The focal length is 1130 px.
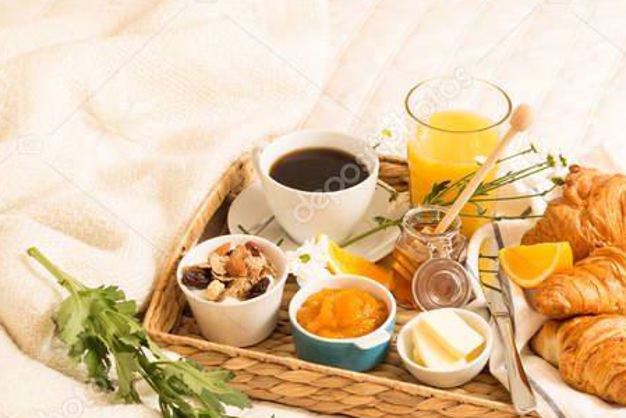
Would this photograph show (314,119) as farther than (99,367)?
Yes

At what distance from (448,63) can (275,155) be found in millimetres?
400

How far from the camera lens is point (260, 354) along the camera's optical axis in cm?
109

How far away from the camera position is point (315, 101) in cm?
150

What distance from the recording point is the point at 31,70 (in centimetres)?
139

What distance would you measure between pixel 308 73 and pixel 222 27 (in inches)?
5.0

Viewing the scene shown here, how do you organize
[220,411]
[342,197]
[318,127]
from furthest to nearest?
1. [318,127]
2. [342,197]
3. [220,411]

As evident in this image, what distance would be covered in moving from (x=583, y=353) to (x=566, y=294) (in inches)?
2.2

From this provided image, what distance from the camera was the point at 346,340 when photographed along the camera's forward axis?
3.53 feet

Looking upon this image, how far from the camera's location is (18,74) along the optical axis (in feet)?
4.55

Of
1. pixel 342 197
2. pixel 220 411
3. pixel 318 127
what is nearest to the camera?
pixel 220 411

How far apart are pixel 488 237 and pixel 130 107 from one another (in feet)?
1.63

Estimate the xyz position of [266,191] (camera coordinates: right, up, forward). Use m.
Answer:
(-0.05, 0.02, 1.23)

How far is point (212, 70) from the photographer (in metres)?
1.44

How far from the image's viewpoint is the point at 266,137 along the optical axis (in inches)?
54.9

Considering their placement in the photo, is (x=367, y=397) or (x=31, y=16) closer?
(x=367, y=397)

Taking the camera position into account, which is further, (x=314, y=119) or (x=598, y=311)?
(x=314, y=119)

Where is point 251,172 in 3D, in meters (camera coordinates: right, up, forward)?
(-0.07, 0.04, 1.36)

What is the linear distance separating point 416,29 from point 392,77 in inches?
5.0

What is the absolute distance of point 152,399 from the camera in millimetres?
1073

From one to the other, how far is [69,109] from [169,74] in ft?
0.44

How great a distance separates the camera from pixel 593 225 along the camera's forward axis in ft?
3.68

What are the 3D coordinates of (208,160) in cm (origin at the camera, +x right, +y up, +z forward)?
(-12, 6, 130)
